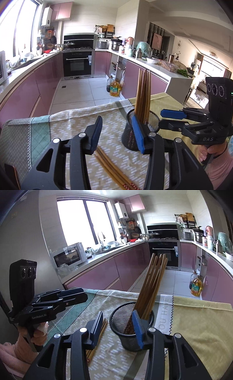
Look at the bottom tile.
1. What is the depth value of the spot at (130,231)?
~2.2 metres
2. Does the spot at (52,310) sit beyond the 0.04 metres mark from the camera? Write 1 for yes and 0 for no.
1
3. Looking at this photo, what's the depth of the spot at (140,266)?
~1.9 metres
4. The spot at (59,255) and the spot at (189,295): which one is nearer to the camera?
the spot at (59,255)
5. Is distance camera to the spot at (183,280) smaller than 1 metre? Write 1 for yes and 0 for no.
0
